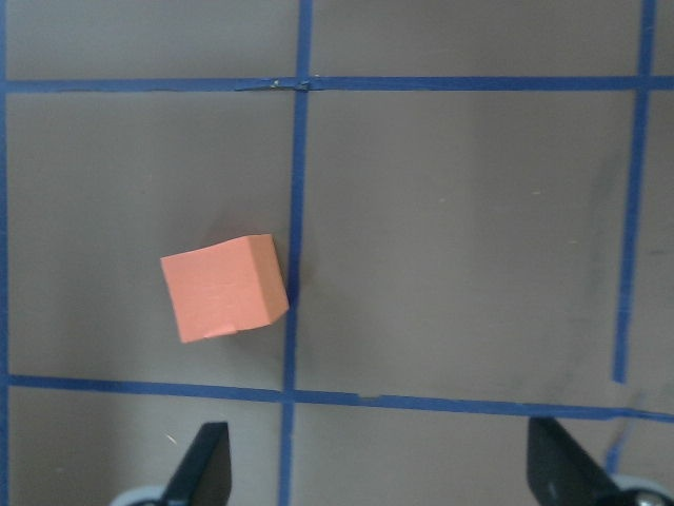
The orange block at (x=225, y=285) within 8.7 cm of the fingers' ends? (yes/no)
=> no
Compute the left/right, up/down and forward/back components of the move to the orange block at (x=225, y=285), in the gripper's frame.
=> 8.7 cm left, then 2.1 cm up, then 15.9 cm forward
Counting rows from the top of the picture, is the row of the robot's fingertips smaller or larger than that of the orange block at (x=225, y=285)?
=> larger
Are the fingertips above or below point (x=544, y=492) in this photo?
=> above
